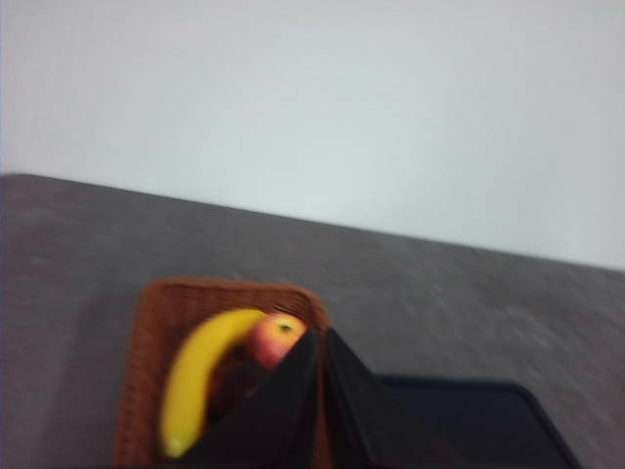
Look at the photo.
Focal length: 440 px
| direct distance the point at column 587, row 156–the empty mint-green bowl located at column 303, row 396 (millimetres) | not in view |
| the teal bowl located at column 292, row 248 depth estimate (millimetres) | not visible |
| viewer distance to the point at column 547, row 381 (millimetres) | 606 |
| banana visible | yes |
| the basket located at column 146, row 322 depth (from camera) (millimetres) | 420 |
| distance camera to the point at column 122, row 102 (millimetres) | 664 |
